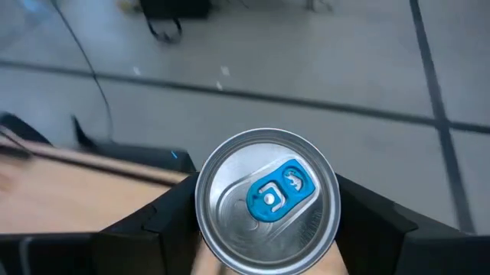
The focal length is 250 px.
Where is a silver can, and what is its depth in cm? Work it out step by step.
Position in the image: (268, 195)
Edge pixels: (196, 201), (339, 201)
Span in pixels = 339 - 196 = 143 px
Physical span ≈ 5.0 cm
Distance = focal length * physical span / span in pixels = 250 * 5.0 / 143 = 8.7 cm
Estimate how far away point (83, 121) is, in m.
1.76
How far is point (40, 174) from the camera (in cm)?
46.8
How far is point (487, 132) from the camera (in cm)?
149.6
